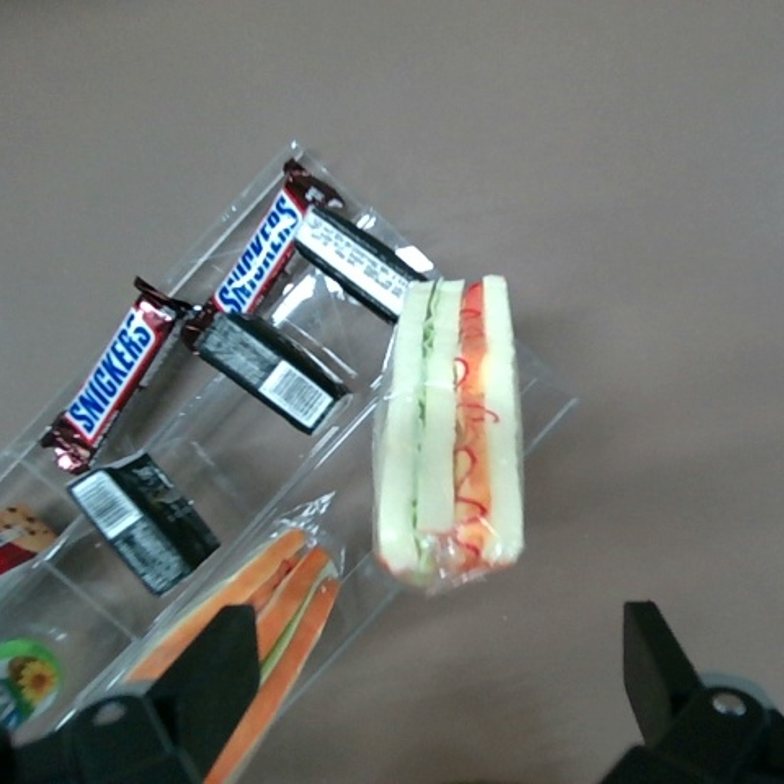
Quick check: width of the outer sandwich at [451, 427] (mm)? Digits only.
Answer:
59
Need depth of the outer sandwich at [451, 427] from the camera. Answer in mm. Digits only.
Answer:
249
